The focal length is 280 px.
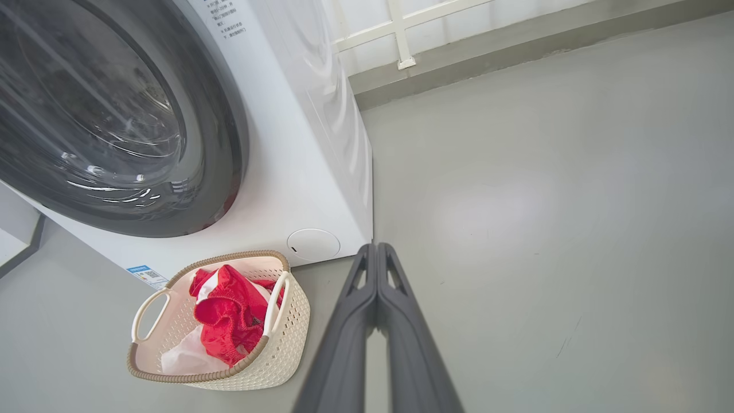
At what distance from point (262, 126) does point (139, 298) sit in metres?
0.76

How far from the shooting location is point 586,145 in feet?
2.25

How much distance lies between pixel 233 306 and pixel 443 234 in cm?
45.6

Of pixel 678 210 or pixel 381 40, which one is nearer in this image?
pixel 678 210

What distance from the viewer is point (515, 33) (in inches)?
44.05

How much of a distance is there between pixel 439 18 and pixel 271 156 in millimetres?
1175

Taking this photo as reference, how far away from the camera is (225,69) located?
1.155ft

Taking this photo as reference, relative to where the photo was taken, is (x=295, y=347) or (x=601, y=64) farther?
(x=601, y=64)

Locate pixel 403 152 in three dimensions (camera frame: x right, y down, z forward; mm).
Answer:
(121, -250, 920)

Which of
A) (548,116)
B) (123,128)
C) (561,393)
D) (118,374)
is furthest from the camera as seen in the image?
(548,116)

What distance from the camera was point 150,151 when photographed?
1.604 ft

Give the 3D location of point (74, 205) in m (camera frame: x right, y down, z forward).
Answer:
(-0.542, -0.044, 0.504)

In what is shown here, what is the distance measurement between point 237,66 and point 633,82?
1.08 m

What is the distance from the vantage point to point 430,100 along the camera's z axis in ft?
3.69

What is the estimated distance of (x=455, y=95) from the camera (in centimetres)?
108.5

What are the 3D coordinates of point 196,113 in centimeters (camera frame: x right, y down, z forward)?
(-23.1, -15.7, 37.9)

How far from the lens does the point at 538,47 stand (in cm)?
104.2

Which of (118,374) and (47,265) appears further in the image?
(47,265)

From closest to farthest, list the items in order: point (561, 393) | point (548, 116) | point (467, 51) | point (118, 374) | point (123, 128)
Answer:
1. point (561, 393)
2. point (123, 128)
3. point (118, 374)
4. point (548, 116)
5. point (467, 51)

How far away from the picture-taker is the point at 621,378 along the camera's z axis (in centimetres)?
36.9

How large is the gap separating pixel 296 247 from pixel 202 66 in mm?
374

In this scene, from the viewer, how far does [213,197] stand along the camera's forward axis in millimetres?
471

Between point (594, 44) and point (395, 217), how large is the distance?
3.530 ft
